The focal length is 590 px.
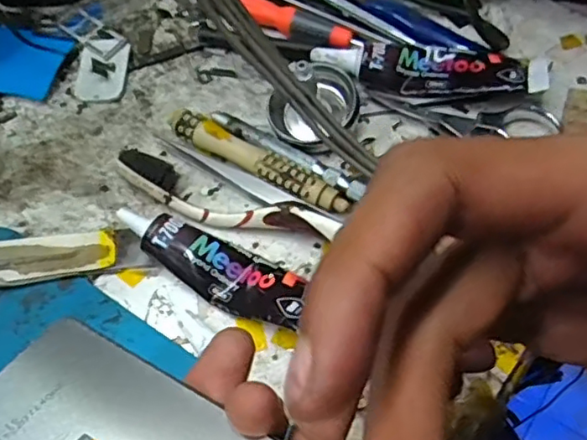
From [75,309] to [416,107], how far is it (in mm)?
174

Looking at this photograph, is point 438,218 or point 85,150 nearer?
point 438,218

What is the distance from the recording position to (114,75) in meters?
0.307

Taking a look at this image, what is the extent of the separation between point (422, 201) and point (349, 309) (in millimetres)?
20

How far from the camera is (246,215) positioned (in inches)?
9.84

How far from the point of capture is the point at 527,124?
0.282 m

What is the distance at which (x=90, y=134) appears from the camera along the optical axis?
29.2 centimetres

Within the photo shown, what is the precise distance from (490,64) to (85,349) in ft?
0.719

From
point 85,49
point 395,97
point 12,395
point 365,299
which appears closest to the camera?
point 365,299

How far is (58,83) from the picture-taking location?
30.8 centimetres

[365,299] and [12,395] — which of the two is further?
[12,395]

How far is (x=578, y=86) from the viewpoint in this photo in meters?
0.294

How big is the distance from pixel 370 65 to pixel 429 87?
30 mm

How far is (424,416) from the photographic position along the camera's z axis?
9.6cm

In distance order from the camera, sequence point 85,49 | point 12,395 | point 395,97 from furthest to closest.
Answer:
point 85,49, point 395,97, point 12,395

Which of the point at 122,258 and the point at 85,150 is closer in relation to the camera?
the point at 122,258

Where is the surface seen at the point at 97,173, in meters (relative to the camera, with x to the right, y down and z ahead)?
(-0.087, -0.020, 0.279)

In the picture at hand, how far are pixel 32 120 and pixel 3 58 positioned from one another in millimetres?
39

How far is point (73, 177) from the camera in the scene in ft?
0.917

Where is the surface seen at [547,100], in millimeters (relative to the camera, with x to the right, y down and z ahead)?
(124, -58, 289)

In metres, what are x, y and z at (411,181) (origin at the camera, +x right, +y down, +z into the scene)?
(0.018, -0.006, 0.092)

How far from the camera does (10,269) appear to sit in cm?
24.7

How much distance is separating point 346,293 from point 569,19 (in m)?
0.295
